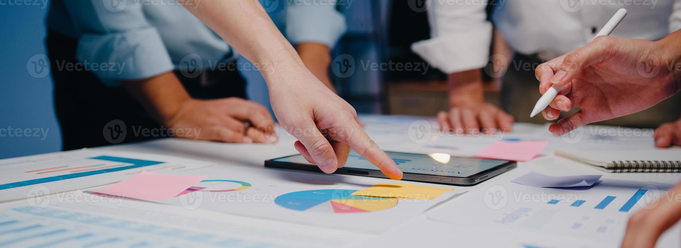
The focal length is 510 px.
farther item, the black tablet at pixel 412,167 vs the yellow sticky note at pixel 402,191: The black tablet.
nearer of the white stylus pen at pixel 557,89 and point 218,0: The white stylus pen at pixel 557,89.
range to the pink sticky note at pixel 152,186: 18.6 in.
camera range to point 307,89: 20.7 in.
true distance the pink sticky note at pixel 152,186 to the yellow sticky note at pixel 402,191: 9.1 in.
